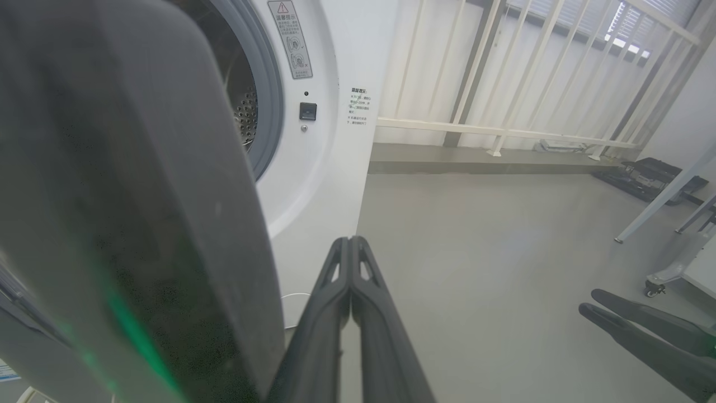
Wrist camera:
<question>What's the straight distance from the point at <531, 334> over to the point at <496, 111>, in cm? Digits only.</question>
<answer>113.8</answer>
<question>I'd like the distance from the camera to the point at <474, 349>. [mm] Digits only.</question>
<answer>608</answer>
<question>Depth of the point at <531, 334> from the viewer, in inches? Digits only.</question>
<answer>25.9</answer>
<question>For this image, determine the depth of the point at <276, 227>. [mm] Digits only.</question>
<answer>416</answer>
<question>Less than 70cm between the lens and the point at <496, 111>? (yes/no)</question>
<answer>no</answer>
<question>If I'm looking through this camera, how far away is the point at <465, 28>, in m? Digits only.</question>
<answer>1.264</answer>
